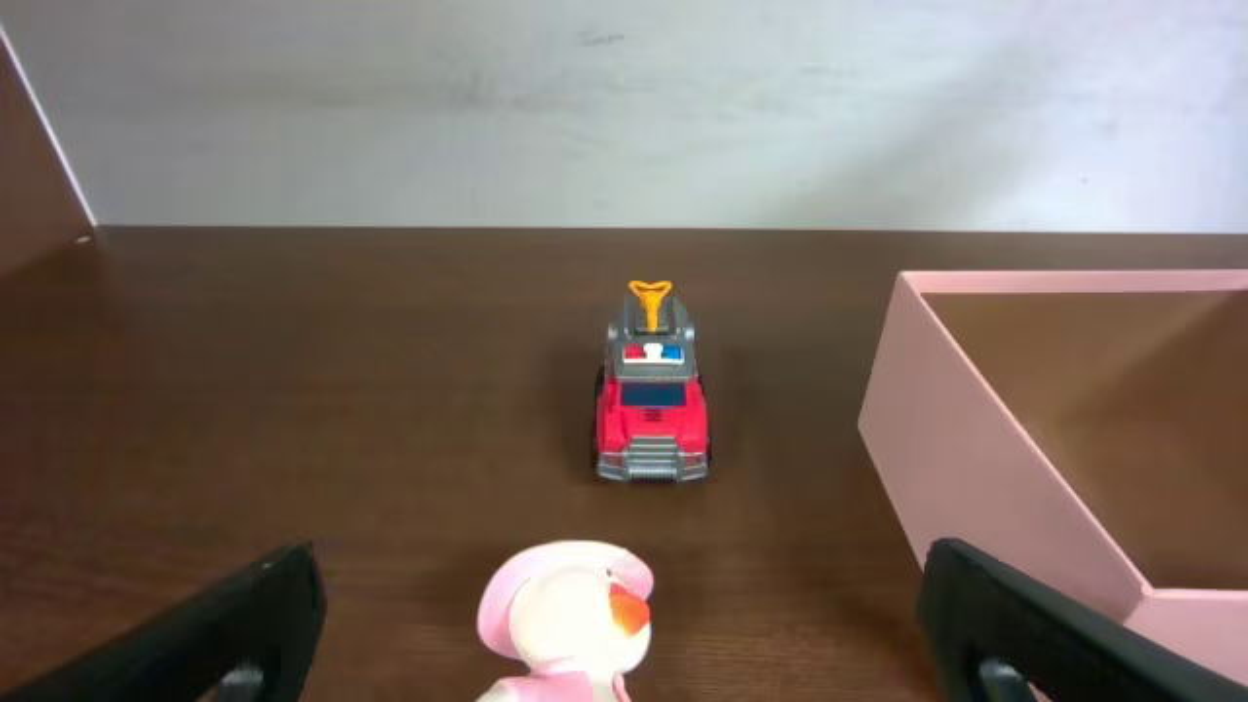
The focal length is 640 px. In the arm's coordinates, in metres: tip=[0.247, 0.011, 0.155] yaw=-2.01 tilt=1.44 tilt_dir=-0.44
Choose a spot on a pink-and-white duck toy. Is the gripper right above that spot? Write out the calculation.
Pink-and-white duck toy: pixel (566, 611)
Going straight down, the gripper lands: below the picture
Gap right in the picture: about -0.021 m
Gap up in the picture: about 0.078 m
Picture right, in the arm's axes = (cos(yaw), sin(yaw)) = (cos(-2.01), sin(-2.01)) = (-0.425, -0.905)
Picture up, in the arm's axes = (-sin(yaw), cos(yaw)) = (0.905, -0.425)
Move = gap right * picture right + gap up * picture up = -0.021 * (-0.425, -0.905) + 0.078 * (0.905, -0.425) = (0.080, -0.014) m
Goal = tip + move = (0.247, 0.011) + (0.080, -0.014) = (0.327, -0.003) m
Distance to move = sqrt(0.080^2 + (-0.014)^2) = 0.081 m
Lined up (within 0.02 m)? 0.081 >= 0.02, so no
